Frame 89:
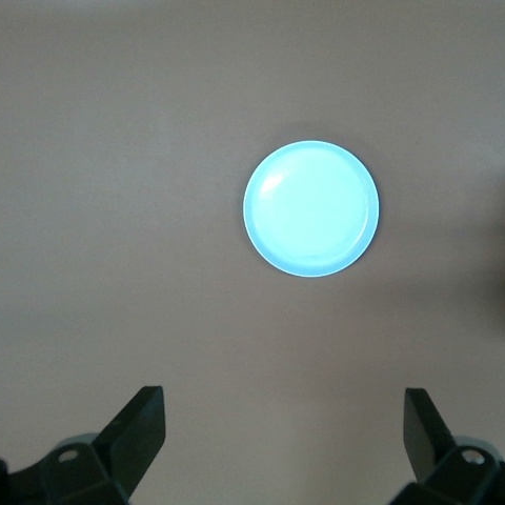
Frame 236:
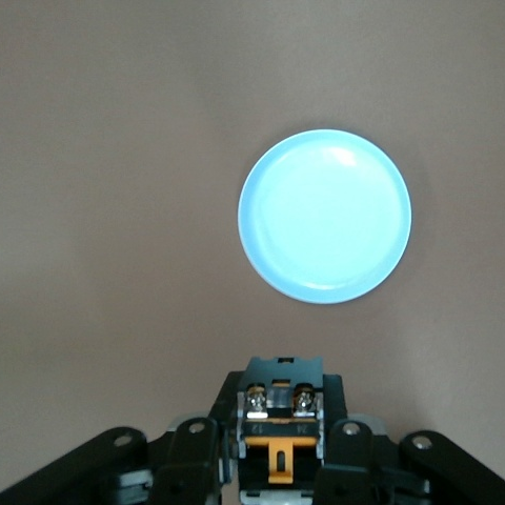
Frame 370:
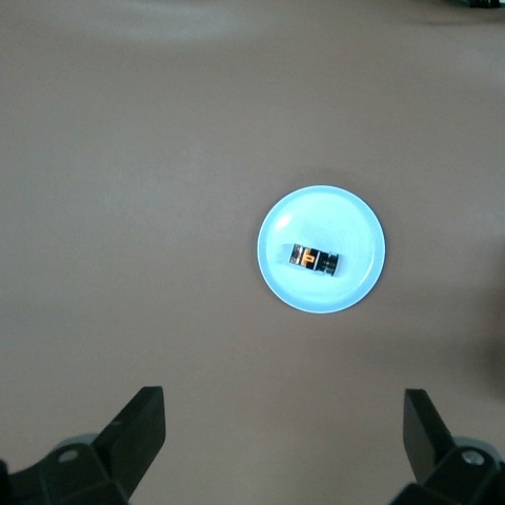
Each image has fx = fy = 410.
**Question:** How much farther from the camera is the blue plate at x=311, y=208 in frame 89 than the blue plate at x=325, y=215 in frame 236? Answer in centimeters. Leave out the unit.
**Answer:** 12

